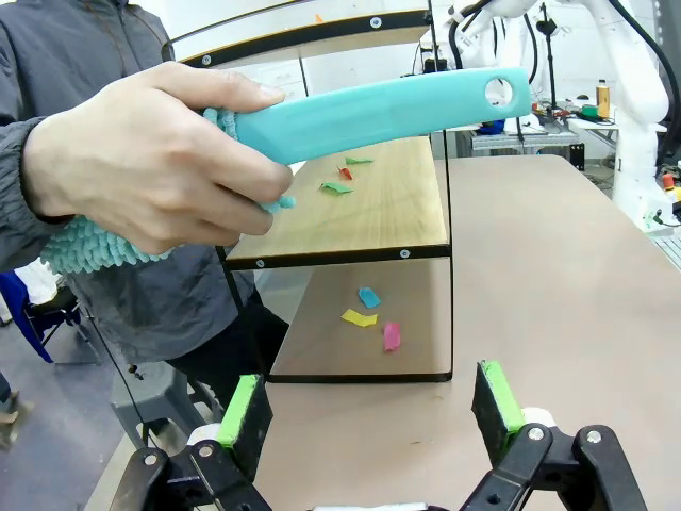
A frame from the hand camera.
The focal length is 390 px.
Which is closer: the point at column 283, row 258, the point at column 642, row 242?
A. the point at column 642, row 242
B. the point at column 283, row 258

B

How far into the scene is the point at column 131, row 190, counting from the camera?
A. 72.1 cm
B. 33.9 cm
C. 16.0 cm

C

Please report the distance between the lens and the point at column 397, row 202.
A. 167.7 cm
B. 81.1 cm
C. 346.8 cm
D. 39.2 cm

D

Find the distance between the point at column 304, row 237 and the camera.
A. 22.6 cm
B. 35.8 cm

B

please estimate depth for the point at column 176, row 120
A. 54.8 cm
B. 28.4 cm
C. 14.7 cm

C

